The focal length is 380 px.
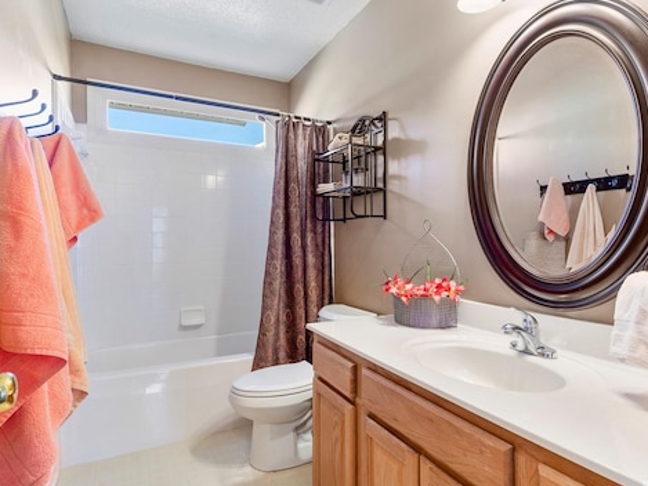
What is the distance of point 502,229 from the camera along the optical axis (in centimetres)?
142

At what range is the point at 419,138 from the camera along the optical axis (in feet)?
6.17

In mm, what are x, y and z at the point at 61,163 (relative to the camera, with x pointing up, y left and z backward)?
(291, 944, -1415)

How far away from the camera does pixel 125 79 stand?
2954mm

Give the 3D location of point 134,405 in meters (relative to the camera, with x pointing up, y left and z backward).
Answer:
(-0.91, 1.06, -2.23)

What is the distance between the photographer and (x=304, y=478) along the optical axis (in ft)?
6.41

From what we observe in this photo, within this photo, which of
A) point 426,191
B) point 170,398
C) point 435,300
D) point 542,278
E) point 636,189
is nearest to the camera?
point 636,189

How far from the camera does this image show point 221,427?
2422 millimetres

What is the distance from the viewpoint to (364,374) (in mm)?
1285

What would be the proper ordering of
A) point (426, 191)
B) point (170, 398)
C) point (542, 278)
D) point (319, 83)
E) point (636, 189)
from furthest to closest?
point (319, 83) → point (170, 398) → point (426, 191) → point (542, 278) → point (636, 189)

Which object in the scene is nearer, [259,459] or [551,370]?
[551,370]

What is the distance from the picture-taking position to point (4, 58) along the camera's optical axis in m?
1.25

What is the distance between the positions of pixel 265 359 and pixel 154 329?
3.73ft

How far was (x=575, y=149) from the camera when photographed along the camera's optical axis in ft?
3.92

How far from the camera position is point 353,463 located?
1.36 m

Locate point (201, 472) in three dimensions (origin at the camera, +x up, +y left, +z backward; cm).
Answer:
(-117, 62, -202)

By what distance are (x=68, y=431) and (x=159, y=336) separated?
100 centimetres

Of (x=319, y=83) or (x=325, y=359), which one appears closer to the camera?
(x=325, y=359)

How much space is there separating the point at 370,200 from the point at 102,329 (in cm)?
219

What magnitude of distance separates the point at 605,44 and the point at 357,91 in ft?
5.00

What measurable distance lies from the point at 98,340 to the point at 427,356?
2549 millimetres

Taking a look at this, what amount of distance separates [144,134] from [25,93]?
158cm

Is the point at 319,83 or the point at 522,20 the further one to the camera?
the point at 319,83
